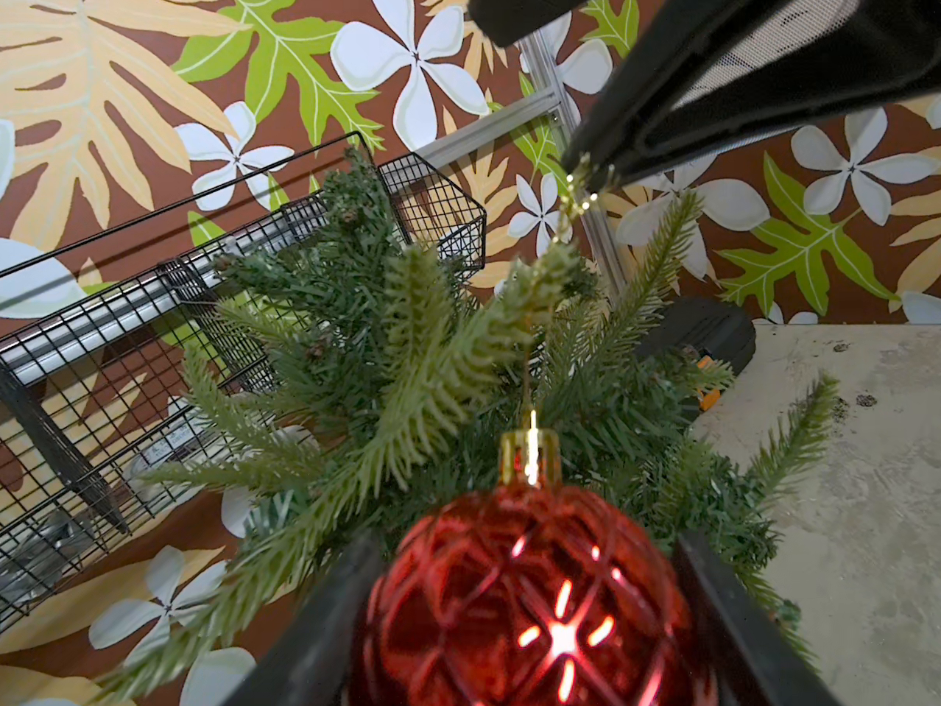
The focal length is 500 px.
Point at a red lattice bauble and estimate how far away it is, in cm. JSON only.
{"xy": [496, 643], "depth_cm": 6.4}
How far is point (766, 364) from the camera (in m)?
0.632
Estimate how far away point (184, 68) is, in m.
0.451
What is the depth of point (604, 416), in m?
0.182
